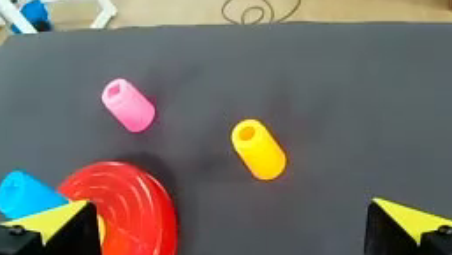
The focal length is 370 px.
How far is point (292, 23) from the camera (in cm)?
42.9
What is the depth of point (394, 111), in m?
0.31
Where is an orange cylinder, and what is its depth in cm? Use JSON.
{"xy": [252, 139], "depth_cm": 29.0}
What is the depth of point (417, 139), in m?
0.29
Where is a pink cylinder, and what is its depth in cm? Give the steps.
Position in the image: (127, 104)
Edge pixels: (108, 85), (149, 126)
Span in pixels = sqrt((149 - 108)^2 + (126 - 85)^2) = 58 px
Physical span: about 6.5 cm
Distance = focal length * physical span / span in pixels = 370 * 6.5 / 58 = 41.5 cm
